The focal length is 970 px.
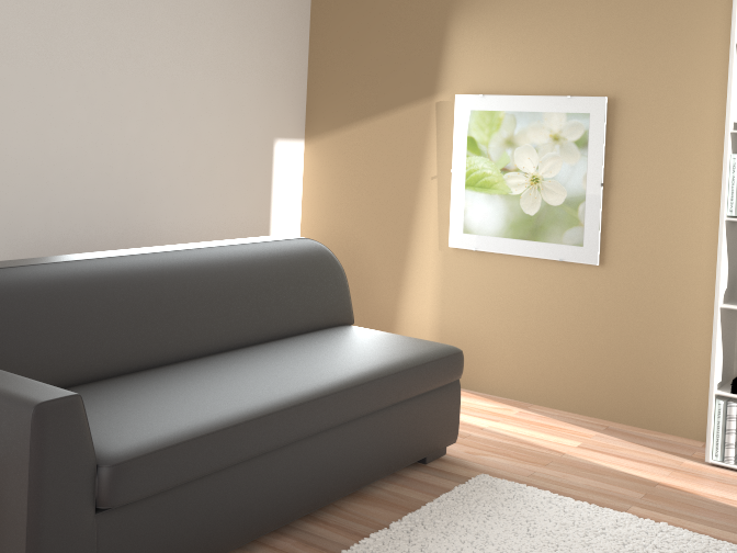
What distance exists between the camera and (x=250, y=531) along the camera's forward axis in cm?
307

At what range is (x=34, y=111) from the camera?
406cm

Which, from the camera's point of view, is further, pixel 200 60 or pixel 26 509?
pixel 200 60

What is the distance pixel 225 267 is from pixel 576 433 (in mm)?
1868

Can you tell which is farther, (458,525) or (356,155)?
(356,155)

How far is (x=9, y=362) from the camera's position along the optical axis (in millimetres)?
2902

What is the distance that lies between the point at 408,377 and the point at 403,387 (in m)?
0.05

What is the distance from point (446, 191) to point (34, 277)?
265 cm

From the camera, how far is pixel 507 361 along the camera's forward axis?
5145 mm

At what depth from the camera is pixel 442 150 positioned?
17.1 ft

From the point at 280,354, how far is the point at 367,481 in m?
0.56

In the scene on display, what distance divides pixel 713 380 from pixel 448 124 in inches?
72.7

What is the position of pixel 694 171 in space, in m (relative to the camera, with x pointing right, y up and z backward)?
(1.49, 0.49, -4.53)

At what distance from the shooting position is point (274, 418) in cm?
305

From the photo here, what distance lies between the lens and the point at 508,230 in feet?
16.5

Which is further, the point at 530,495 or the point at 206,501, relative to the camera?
the point at 530,495

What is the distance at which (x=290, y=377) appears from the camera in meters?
3.38

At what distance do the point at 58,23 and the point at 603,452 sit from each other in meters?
3.04

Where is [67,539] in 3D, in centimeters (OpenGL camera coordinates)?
(-75, -65, -243)

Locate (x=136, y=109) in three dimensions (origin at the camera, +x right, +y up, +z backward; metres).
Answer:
(-1.12, 0.80, -4.55)

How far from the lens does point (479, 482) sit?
3.81 m

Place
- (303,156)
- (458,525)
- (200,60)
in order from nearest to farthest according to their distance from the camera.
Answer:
(458,525), (200,60), (303,156)

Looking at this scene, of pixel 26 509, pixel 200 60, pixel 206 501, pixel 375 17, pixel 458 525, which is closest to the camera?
pixel 26 509
